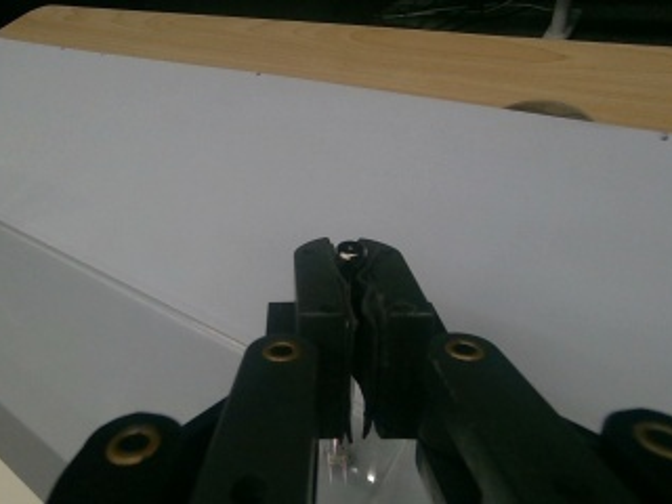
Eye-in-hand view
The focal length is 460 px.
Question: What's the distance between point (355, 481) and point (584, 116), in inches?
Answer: 8.2 in

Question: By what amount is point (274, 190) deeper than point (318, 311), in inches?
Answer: 4.9 in

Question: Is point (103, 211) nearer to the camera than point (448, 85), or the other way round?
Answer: Point (103, 211)

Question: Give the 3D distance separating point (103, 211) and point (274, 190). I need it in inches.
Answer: 3.3 in

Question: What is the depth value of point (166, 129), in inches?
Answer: 9.8 in

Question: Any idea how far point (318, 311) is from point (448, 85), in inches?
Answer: 8.9 in

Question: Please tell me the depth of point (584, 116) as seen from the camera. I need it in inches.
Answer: 9.1 in

